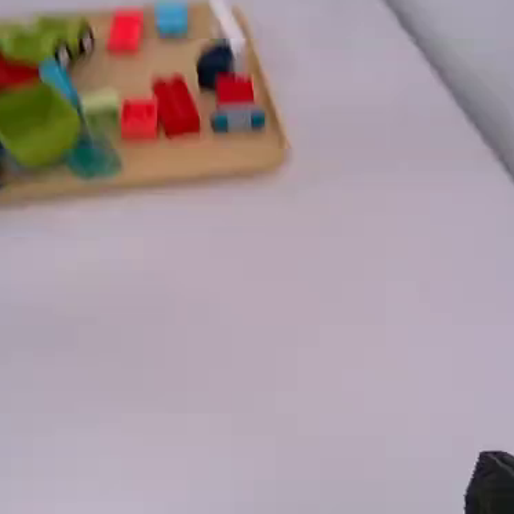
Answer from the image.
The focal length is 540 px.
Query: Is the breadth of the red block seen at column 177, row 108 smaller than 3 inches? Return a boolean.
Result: true
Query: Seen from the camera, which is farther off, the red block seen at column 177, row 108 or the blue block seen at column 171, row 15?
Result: the blue block
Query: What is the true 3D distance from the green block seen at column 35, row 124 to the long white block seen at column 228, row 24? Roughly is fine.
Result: 8 inches
